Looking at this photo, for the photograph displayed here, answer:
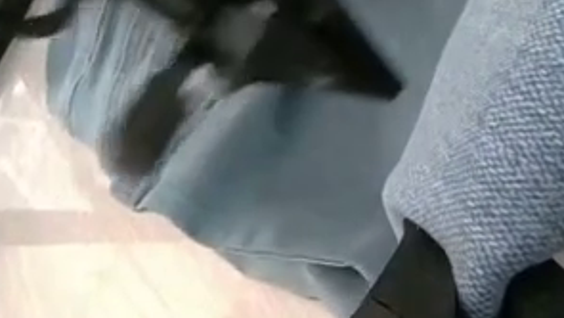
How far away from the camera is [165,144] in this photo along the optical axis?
9.93 inches

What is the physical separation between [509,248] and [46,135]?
1.813 feet

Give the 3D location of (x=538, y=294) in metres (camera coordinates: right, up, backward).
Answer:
(0.031, -0.016, -0.071)

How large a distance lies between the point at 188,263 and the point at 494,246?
0.393 m

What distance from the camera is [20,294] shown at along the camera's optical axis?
0.578 meters

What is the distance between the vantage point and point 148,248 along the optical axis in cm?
48.6

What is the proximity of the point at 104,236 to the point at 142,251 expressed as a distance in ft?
0.153

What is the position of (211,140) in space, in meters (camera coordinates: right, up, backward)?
(-0.036, 0.010, -0.348)

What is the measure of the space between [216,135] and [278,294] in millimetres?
118

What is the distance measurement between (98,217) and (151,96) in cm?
29.6

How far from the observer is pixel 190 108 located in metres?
0.253

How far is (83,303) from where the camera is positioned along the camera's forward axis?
1.722 ft

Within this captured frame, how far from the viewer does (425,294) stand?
2.86 inches

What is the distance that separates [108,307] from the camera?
50.5 centimetres

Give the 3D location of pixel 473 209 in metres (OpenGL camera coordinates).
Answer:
(0.026, -0.007, -0.083)

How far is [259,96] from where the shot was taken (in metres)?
0.345

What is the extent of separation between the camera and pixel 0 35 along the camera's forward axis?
2.035 feet
